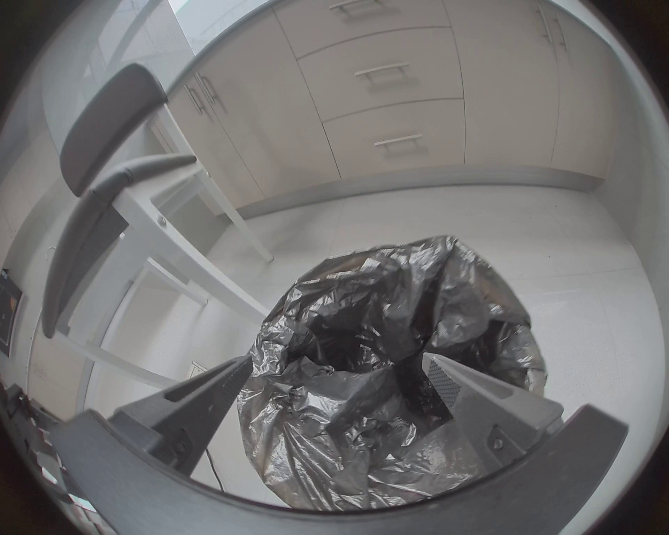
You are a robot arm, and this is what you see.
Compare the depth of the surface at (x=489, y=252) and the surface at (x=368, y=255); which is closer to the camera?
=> surface at (x=368, y=255)
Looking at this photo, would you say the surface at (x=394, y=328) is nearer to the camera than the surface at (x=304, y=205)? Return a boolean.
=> True
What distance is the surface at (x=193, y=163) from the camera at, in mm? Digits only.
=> 330
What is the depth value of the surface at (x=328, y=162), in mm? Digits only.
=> 605
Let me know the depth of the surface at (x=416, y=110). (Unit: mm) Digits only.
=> 402
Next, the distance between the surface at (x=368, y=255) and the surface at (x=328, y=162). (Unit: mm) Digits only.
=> 576
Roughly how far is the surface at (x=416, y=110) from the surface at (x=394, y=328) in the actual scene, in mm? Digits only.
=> 608
